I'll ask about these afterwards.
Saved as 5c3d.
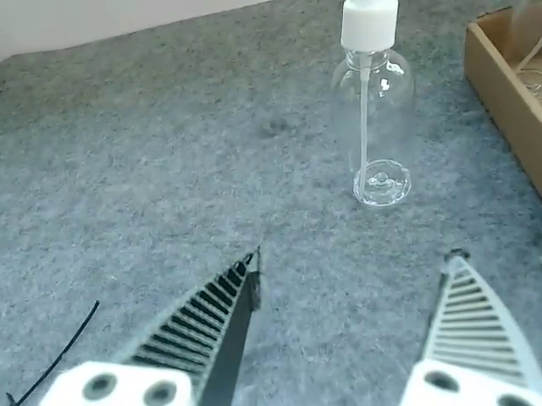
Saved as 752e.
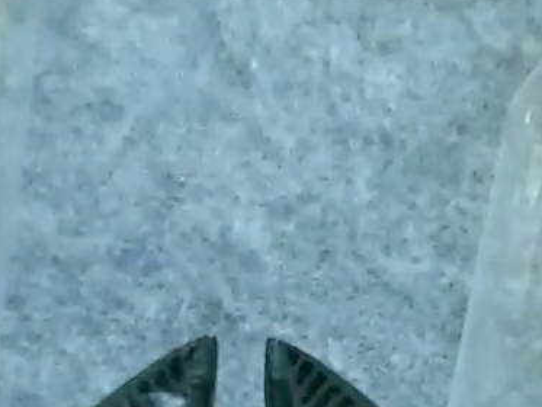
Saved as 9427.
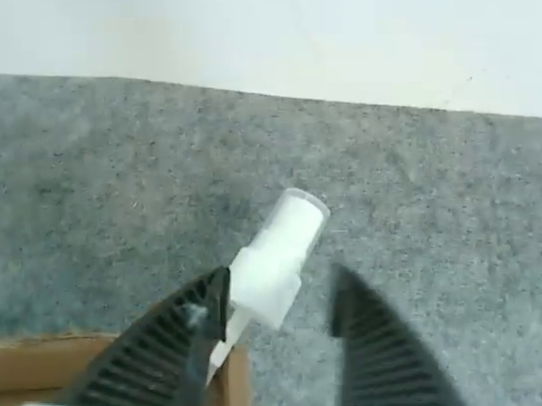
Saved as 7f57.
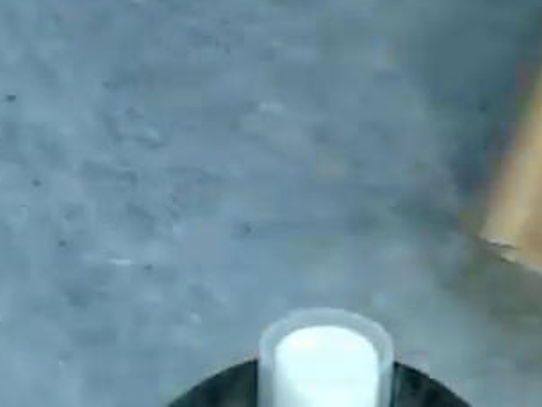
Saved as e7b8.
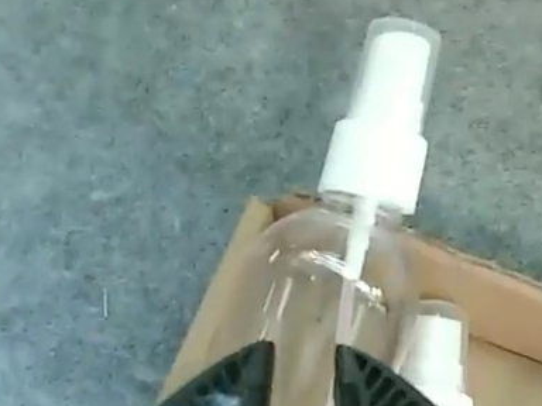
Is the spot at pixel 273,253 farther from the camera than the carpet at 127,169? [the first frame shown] no
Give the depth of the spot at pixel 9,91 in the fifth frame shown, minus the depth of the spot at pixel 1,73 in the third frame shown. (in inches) -1.5 inches
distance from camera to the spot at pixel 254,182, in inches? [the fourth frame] 8.2 inches
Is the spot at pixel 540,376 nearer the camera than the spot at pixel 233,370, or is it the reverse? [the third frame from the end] the spot at pixel 233,370
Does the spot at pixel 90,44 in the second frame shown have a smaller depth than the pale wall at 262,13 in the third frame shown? yes
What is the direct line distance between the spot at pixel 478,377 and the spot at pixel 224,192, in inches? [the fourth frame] 3.2 inches
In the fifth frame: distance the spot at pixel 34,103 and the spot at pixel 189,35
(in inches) 2.1 inches
